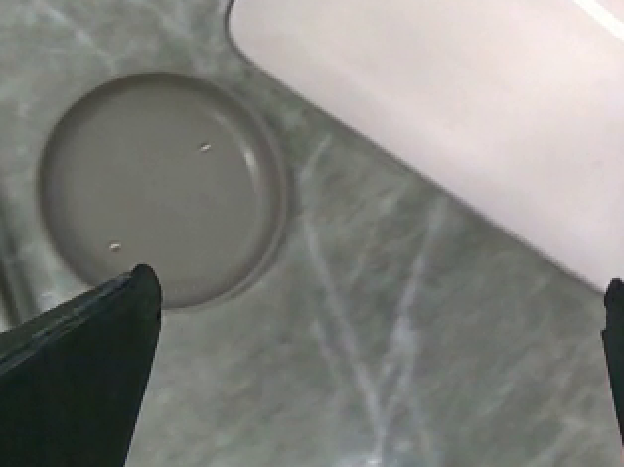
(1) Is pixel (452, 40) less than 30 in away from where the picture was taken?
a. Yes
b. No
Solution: a
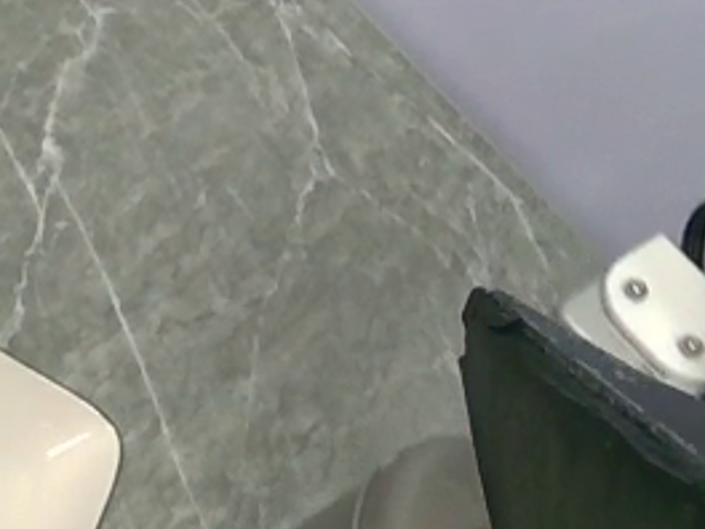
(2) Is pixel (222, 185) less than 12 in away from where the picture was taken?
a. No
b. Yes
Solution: a
